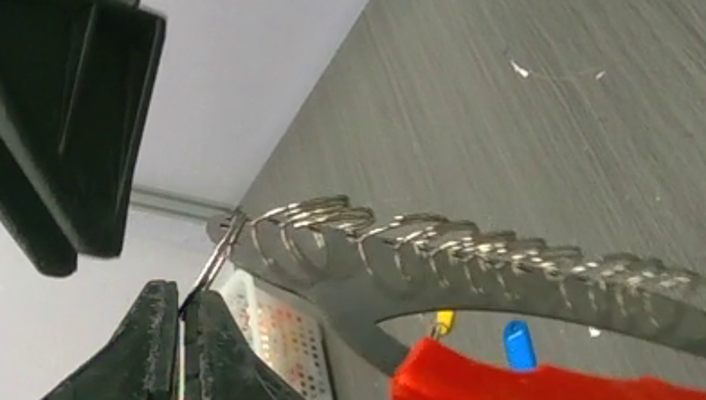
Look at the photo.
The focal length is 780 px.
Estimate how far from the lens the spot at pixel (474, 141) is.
About 71.9 cm.

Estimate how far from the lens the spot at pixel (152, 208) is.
About 115.5 cm.

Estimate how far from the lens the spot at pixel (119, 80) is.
About 24.1 cm.

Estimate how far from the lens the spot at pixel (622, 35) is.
About 59.9 cm.

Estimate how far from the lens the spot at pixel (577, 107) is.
About 62.2 cm.

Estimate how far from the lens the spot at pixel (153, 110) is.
About 103.9 cm.

